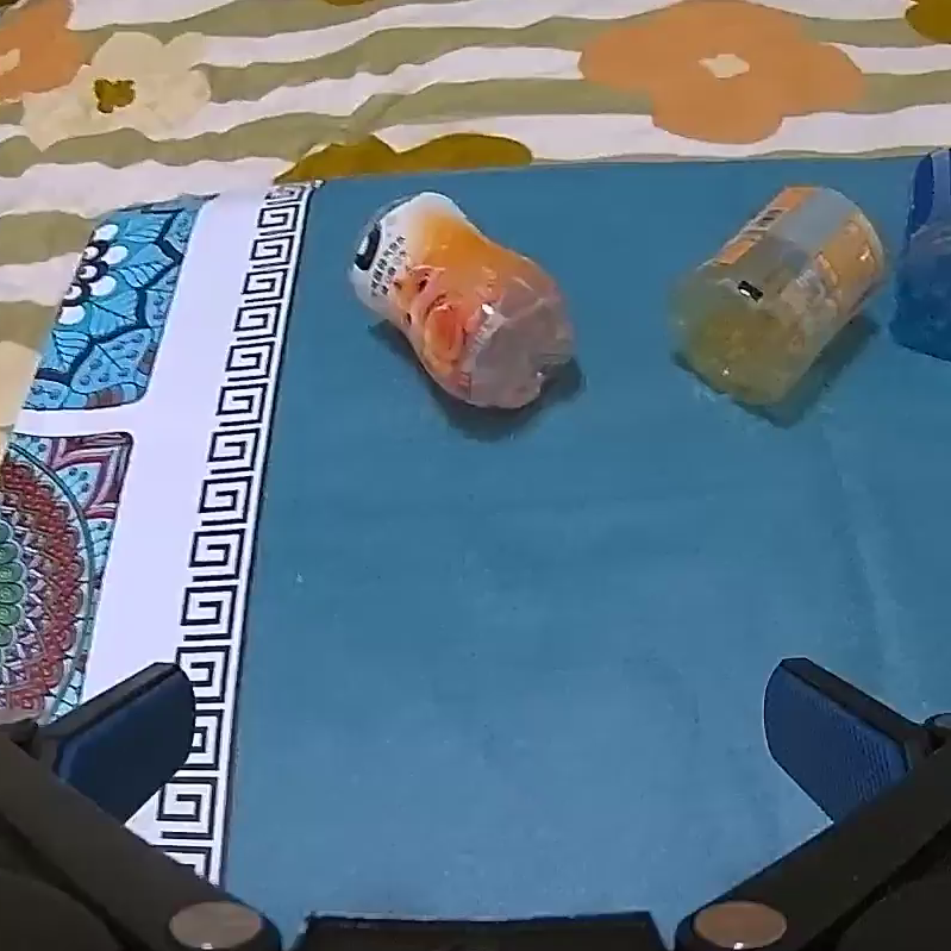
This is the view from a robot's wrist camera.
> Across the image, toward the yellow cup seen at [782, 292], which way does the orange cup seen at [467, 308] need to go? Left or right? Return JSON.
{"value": "right"}
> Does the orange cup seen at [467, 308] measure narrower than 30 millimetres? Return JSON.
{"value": false}
